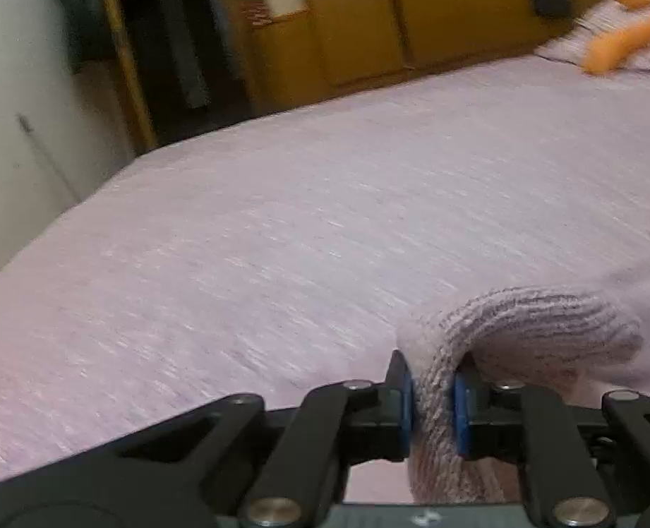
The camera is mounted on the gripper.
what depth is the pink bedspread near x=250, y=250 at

About 56.7 centimeters.

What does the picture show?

A black gripper holds a pale pinkish knit fabric item above a bed with a pink cover, with wooden furniture in the background.

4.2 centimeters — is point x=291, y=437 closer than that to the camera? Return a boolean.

False

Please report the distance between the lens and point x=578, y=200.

About 44.1 centimeters.

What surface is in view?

It is a bed covered with a pale pink bedspread.

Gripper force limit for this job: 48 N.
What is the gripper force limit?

The gripper force limit is 48 N.

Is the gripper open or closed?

Mostly closed, gripping knit fabric

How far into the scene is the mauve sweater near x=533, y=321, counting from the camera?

About 12.9 centimeters.

